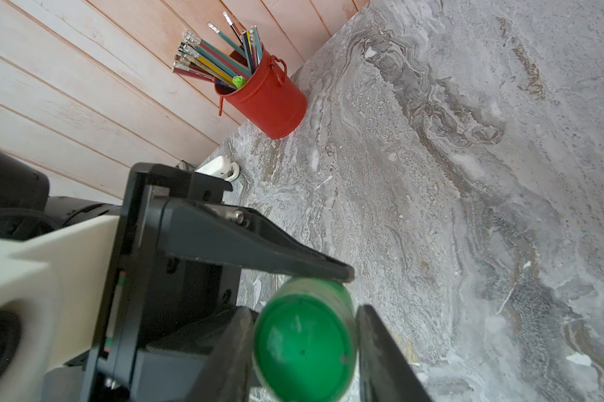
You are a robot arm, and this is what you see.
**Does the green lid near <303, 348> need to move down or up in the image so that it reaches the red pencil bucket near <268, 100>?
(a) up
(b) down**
(a)

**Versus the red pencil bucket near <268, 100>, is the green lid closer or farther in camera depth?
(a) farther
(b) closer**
(b)

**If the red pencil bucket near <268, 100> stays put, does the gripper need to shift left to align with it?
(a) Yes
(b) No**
(a)

